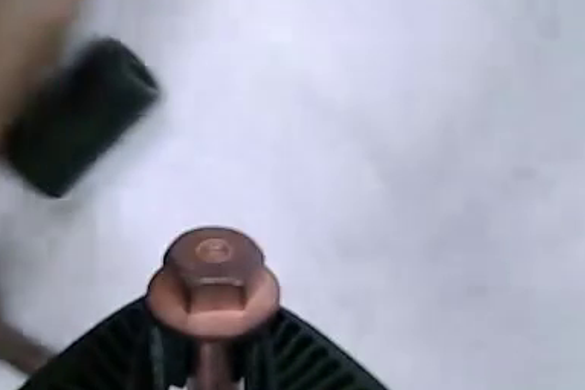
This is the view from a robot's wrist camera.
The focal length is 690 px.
[request] Tell me whether the loose black sleeve near (81, 115) needs to go down or up in the image to reach the copper bolt near (211, 366).
[reply] down
[request] So the gripper opens to 5 centimetres. Is the loose black sleeve near (81, 115) too wide for it?
[reply] no
[request] From the camera's view, to reach the loose black sleeve near (81, 115), which way must the copper bolt near (211, 366) travel horizontally?
[reply] left
